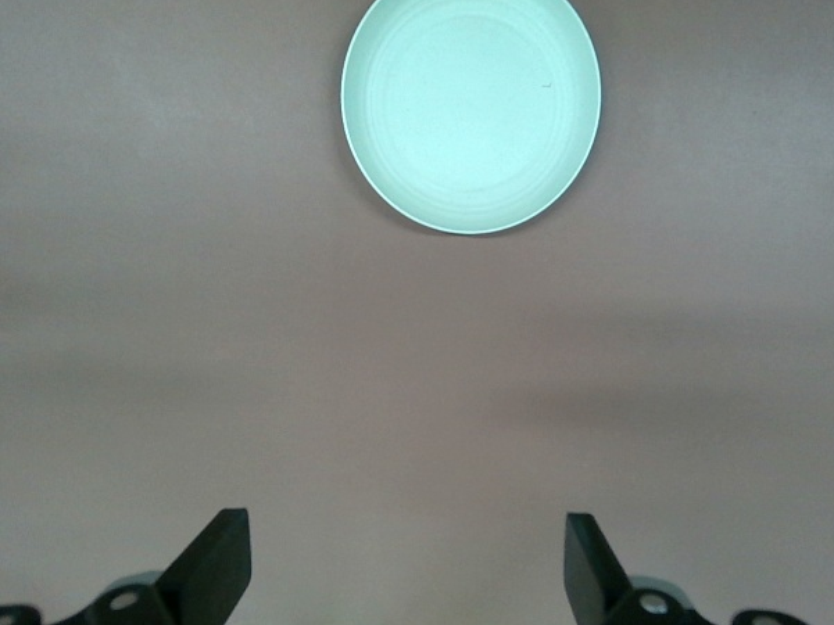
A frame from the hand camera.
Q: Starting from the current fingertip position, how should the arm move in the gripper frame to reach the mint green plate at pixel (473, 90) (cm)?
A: Should be 3.8 centimetres to the right, 23.7 centimetres up and 34.9 centimetres forward.
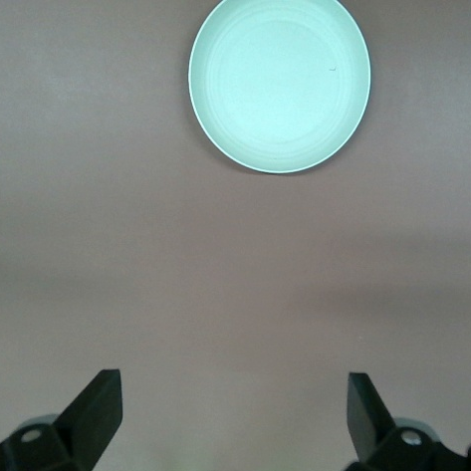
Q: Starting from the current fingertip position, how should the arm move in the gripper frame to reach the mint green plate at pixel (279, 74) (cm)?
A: Should be 3.5 centimetres to the right, 23.4 centimetres up and 36.1 centimetres forward.
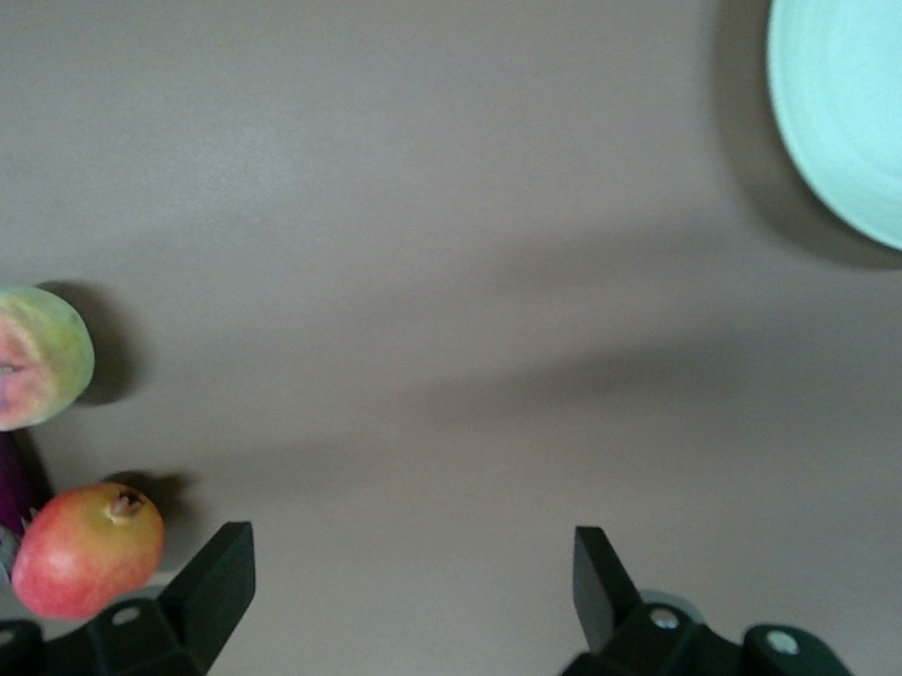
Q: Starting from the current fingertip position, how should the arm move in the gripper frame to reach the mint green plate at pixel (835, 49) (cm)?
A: Should be 20.3 centimetres to the right, 19.2 centimetres up and 12.8 centimetres forward.
